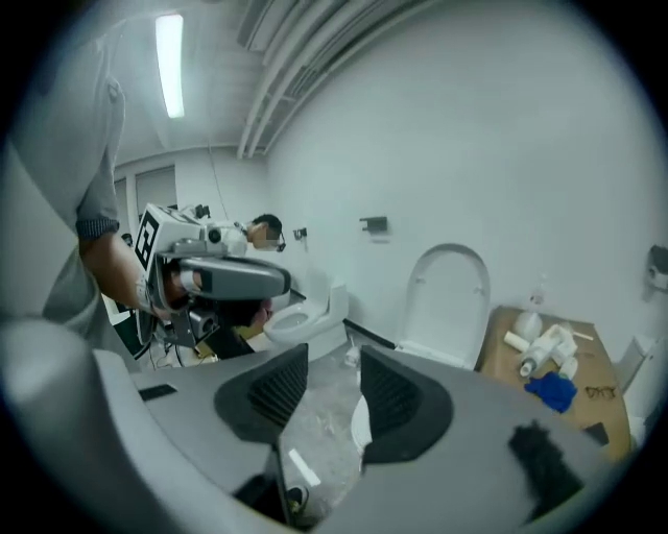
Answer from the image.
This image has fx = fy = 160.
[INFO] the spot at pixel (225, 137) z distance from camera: 168.5 cm.
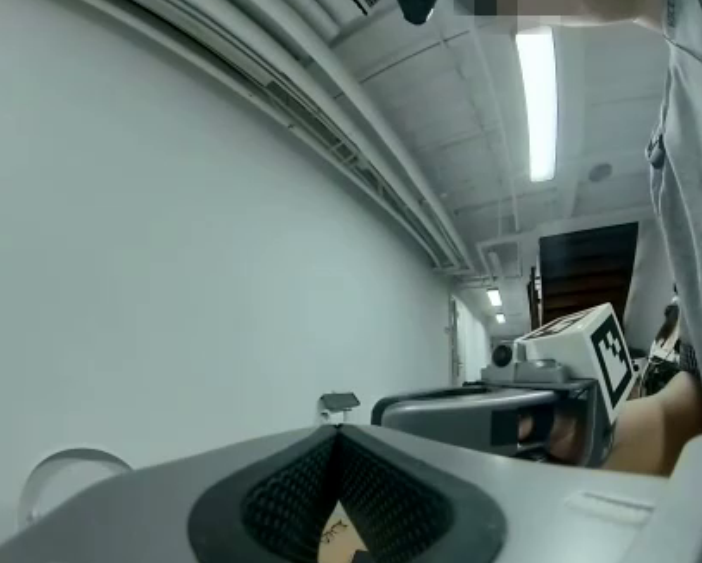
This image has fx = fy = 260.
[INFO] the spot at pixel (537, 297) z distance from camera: 296.3 cm.
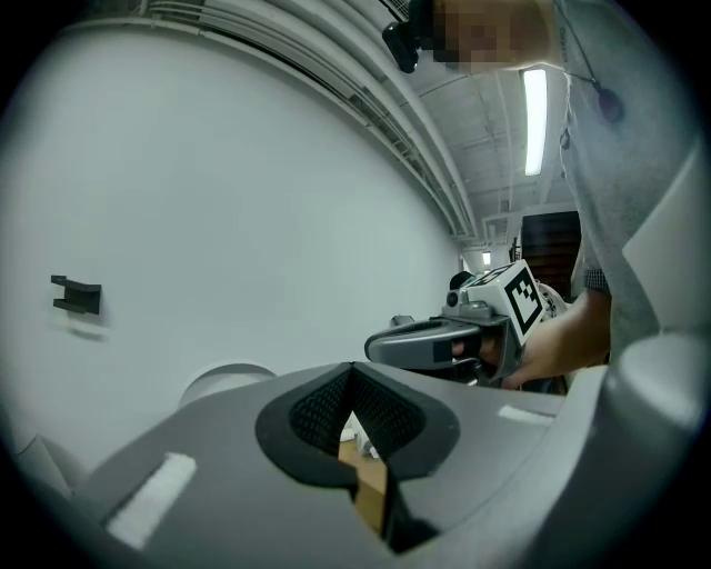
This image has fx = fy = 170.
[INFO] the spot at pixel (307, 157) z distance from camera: 74.2 cm.
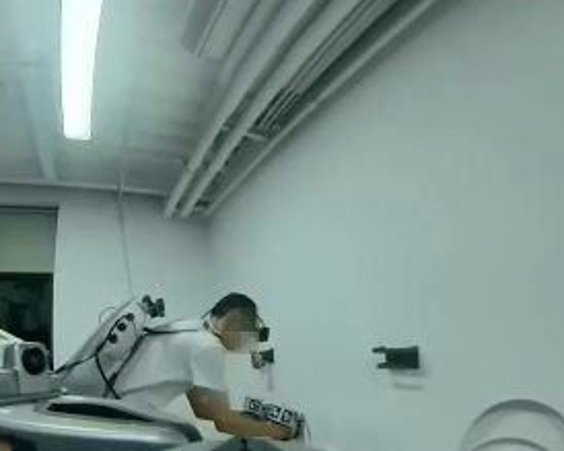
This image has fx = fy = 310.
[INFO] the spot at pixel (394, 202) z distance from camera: 134.5 cm.
